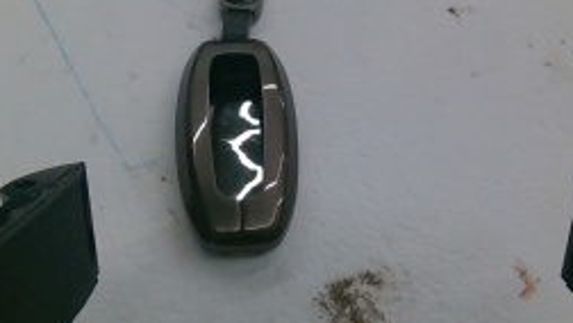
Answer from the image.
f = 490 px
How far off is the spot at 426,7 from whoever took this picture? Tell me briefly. 9.5 inches.
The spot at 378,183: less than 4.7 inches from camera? No.
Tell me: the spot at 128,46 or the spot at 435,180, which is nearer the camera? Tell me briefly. Closer: the spot at 435,180
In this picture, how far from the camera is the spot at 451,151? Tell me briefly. The spot at 451,151 sits about 7.4 inches away.
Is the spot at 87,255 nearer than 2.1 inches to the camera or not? No.
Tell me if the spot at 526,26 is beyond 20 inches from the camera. No.
